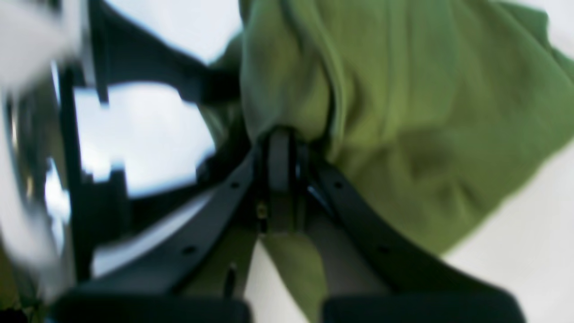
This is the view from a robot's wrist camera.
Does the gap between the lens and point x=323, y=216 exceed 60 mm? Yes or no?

yes

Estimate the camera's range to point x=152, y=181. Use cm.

The depth is 20.3 cm.

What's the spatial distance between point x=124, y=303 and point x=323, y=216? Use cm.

About 5.6 cm apart.

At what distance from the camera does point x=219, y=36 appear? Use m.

Maybe 0.207 m.

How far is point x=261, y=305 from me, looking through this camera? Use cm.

That's 17.8 cm.

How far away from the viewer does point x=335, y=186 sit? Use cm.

I'd say 8.5 cm.

